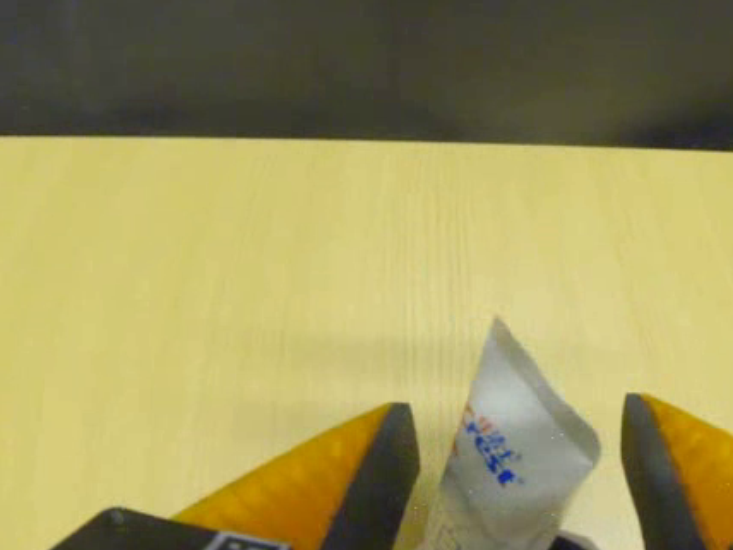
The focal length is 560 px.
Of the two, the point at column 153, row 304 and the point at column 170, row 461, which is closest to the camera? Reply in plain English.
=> The point at column 170, row 461 is in front.
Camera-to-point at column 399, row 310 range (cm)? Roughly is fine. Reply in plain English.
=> Maybe 32 cm.
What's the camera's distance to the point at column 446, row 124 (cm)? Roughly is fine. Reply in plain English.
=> Its depth is about 44 cm.
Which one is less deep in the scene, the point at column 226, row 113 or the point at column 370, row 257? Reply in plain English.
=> The point at column 370, row 257 is nearer the lens.
